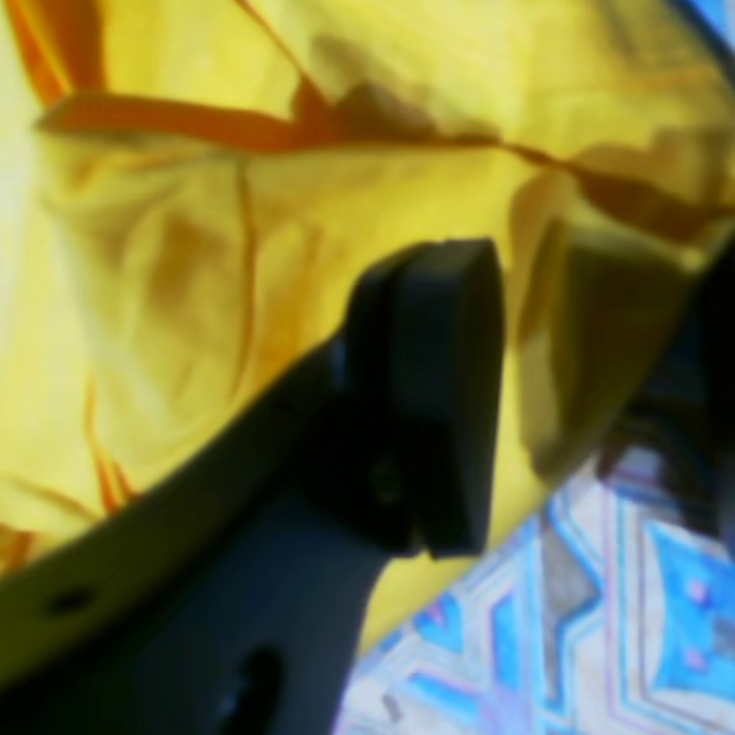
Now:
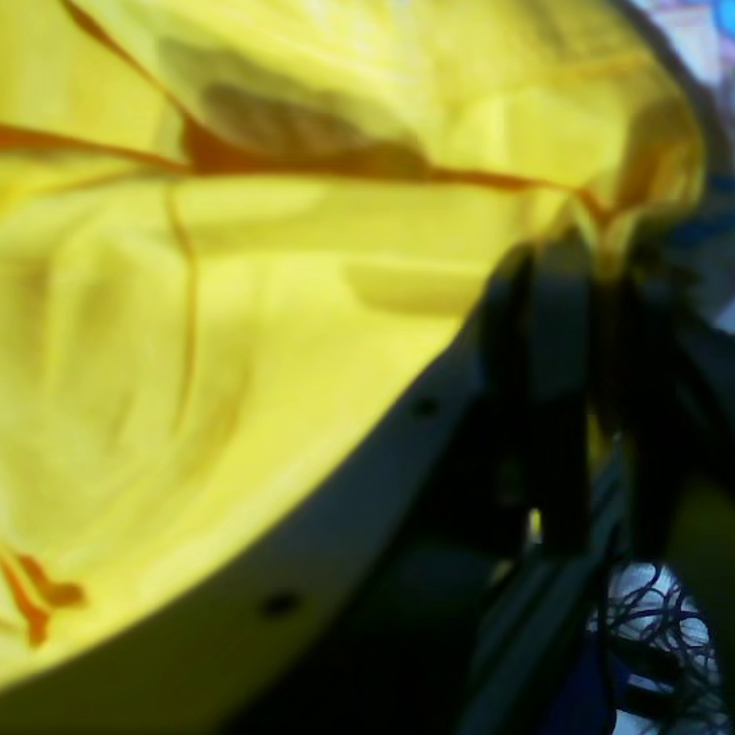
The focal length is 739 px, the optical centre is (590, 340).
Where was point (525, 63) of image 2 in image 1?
moved
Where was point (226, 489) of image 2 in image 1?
out of view
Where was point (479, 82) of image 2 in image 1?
moved
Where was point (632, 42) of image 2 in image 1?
moved
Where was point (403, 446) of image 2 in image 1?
on the gripper
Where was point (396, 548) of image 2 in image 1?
on the gripper
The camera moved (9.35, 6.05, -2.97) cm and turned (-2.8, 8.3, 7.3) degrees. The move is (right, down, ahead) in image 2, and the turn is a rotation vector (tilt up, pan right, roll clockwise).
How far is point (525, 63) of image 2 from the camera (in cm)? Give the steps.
Match in image 1: it moved, so can't triangulate
Estimated depth ~ 10.8 cm
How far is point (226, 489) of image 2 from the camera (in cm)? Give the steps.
Match in image 1: out of view, so can't triangulate
Estimated depth ~ 15.4 cm
